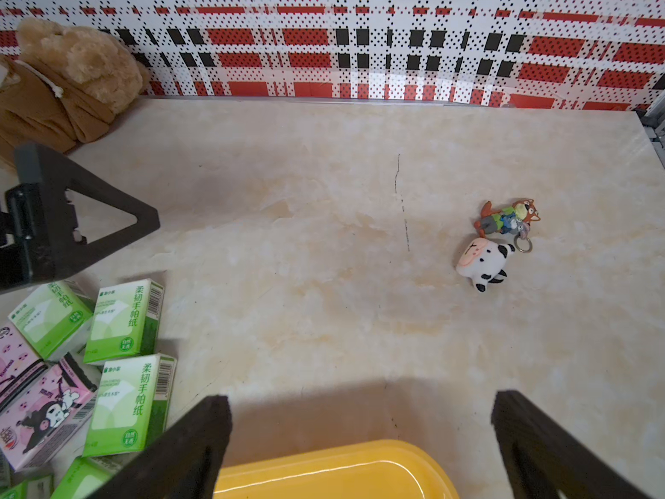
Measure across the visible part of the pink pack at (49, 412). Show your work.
True size ~ 6.0 cm
Edge pixels: (27, 389), (71, 436)
Size in the image = sqrt((71 - 27)**2 + (436 - 389)**2) = 64 px
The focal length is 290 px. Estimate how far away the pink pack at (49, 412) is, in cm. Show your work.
Distance = focal length * true size / size in the image = 290 * 6.0 / 64 = 27.2 cm
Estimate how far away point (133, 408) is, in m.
0.266
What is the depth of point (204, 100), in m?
0.513
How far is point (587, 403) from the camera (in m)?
0.278
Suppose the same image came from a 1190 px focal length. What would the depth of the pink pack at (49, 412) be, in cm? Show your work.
Distance = focal length * true size / size in the image = 1190 * 6.0 / 64 = 111.6 cm
